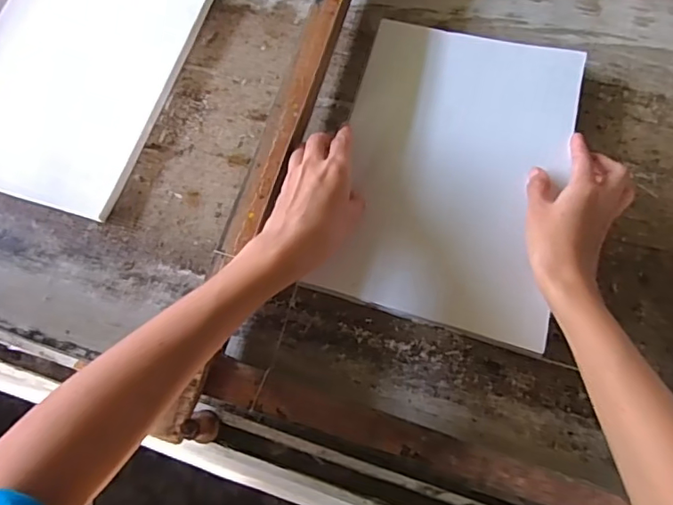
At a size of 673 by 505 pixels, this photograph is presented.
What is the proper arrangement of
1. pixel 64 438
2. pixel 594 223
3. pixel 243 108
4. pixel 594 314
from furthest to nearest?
pixel 243 108 → pixel 594 223 → pixel 594 314 → pixel 64 438

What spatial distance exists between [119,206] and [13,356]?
147mm

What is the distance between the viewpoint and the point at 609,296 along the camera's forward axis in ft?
1.464

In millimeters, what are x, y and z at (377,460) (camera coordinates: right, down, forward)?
(26, 139, 376)

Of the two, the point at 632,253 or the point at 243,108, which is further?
the point at 243,108

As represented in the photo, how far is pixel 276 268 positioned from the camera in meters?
0.354

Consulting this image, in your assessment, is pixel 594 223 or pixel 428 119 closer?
pixel 594 223

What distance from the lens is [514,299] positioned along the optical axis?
43.0 cm

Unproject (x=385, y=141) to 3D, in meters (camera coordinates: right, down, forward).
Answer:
(0.043, -0.102, 0.474)

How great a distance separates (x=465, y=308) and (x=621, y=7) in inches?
13.67

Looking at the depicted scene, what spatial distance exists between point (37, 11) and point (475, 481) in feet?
1.898

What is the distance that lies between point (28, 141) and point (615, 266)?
1.760 feet

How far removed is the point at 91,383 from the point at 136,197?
8.49 inches

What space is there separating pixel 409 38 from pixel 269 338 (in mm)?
308

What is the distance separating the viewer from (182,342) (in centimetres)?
32.4

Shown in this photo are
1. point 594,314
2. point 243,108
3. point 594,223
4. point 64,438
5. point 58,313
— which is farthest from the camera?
point 243,108

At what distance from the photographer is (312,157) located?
41.2 cm

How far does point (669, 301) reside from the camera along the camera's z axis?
45.0 centimetres

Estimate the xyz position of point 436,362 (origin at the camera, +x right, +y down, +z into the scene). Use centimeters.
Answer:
(7.8, 8.5, 43.5)

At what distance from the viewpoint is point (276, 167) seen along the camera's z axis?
43.1cm

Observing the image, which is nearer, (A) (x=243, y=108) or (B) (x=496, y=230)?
(B) (x=496, y=230)

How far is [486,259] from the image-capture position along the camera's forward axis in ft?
1.449

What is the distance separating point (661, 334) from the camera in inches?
17.24
